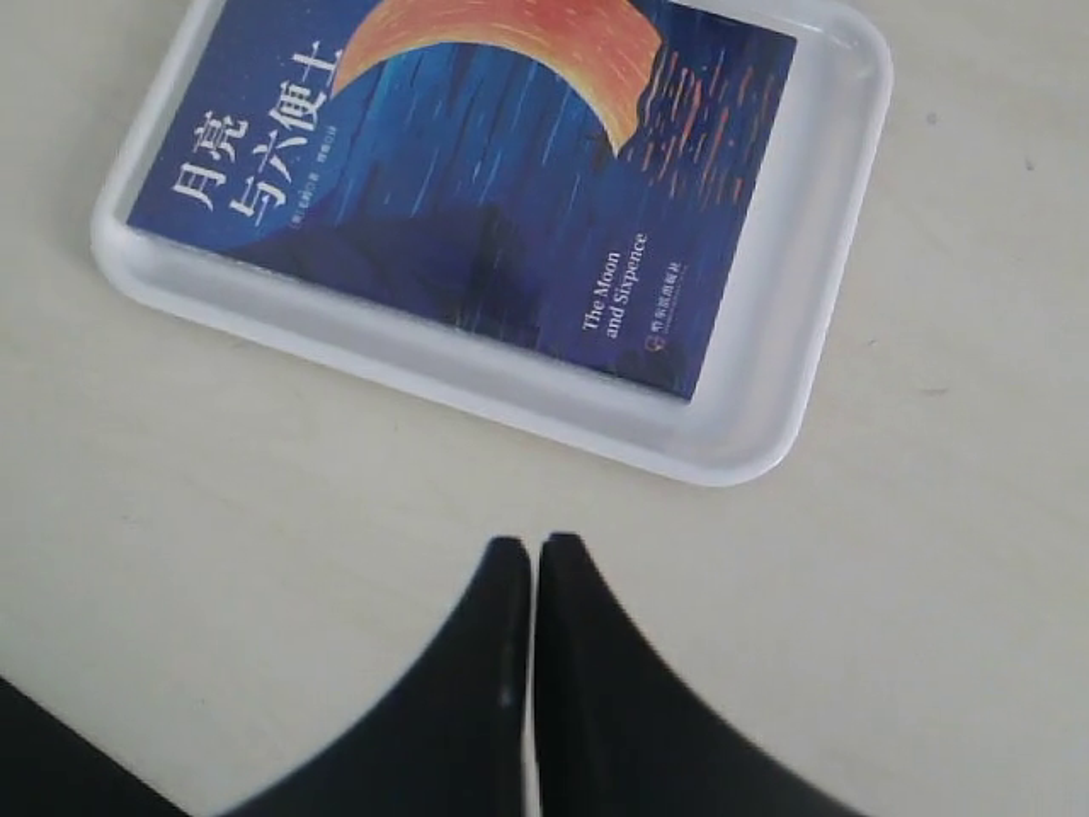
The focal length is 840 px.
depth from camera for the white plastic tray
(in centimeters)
29.8 centimetres

